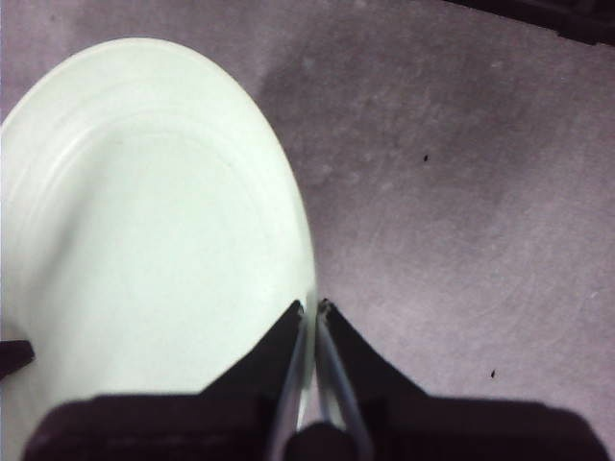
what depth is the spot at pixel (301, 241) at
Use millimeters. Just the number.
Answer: 137
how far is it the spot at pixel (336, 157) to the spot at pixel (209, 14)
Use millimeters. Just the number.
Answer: 157
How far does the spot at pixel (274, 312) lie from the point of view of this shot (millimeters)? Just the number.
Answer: 147
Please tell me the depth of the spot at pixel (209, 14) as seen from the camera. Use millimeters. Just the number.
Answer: 354
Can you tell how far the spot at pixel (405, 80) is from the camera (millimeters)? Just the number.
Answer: 317
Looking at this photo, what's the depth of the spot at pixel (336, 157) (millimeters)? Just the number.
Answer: 338
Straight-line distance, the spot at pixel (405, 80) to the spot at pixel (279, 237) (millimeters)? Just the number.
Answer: 219
